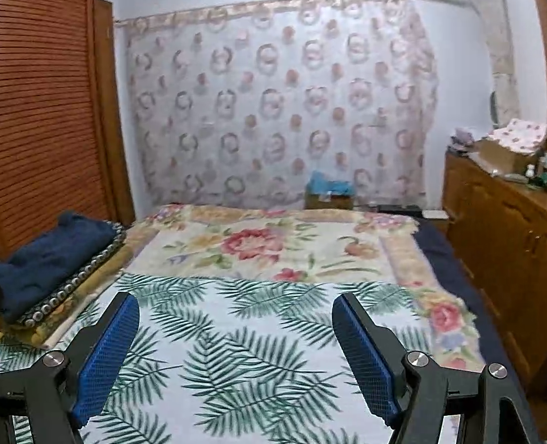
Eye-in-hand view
Find the difference in distance from the camera, the spot at pixel 114,158 versus the garment at 55,255. Report lengths in centimetres. A rough figure will do.
Answer: 98
How far does the spot at pixel 157,387 lie from the point of view of this shot (centimetres)? A rough figure will do.
Answer: 31
Say how far the spot at pixel 120,133 is from the garment at 55,255. Report lengths in centimetres. A rough figure will do.
Answer: 197
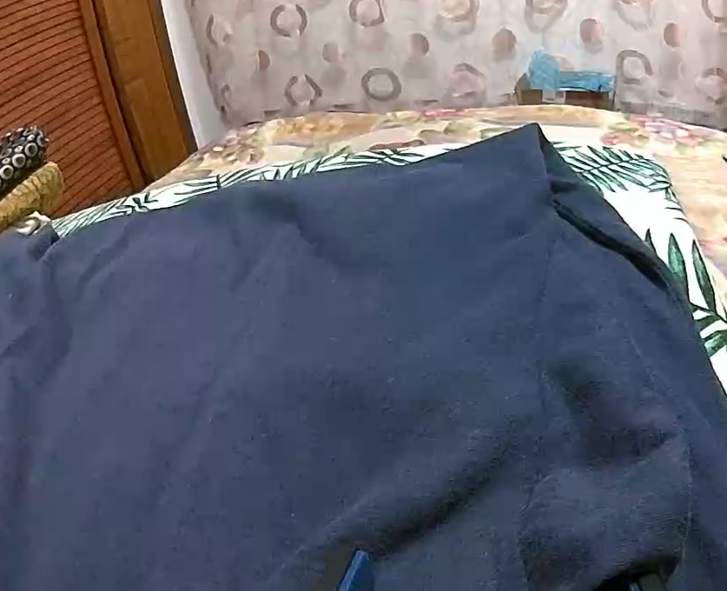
Find the difference in distance from the camera, the spot at pixel 115,103 versus the spot at pixel 266,405. Report lengths in centimetres. A rough figure will do.
Answer: 110
How far does the spot at pixel 229,7 lie from the point of view of this shot (centimetres)? A rough figure will do.
Answer: 197
Say how far the spot at pixel 118,157 is from the spot at pixel 318,366. Report lengths in centimetres. A rough figure will do.
Answer: 136
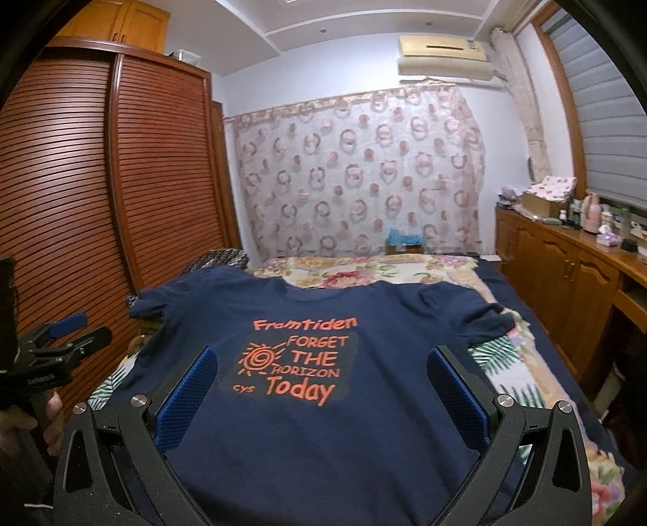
Find the difference in distance from the camera, the floral quilt at 364,275 versus the spot at pixel 216,484. Report lengths in centimetres. A rough figure will do.
Answer: 117
How far does the spot at pixel 461,139 lie from the point of view of this shot (centimetres)? A rough figure will do.
Answer: 164
Say how far the floral quilt at 364,275 is from the navy T-shirt at 324,437. Report lengths in centimetres. A rough figure will do.
Answer: 115
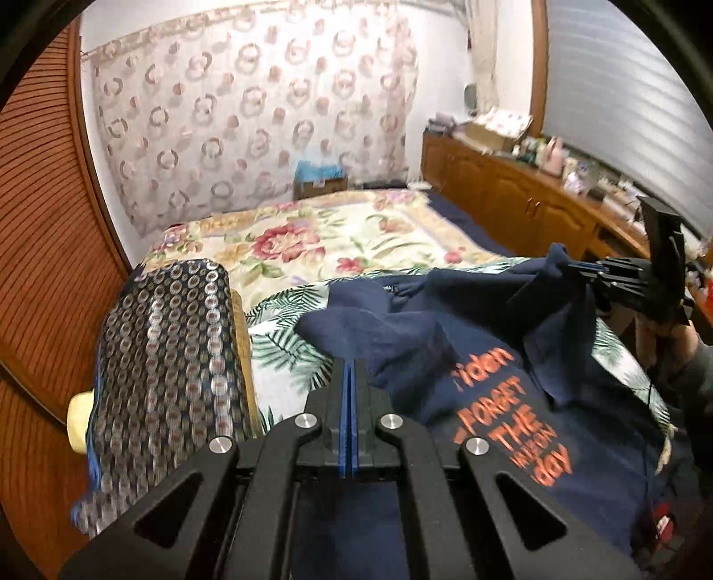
Find the difference in distance from the camera, the spot at pixel 441,131 versus the flowery bed cover at 357,232. Report lengths in centimetres. A rough figure will do.
Answer: 63
How far does the spot at pixel 440,93 lie from the point of view of this shot (centimetres)? A rough figure will do.
Answer: 161
Say how far the spot at pixel 441,131 is from the flowery bed cover at 357,232. Report lengths in centimetres. A rough figure will do.
Answer: 134
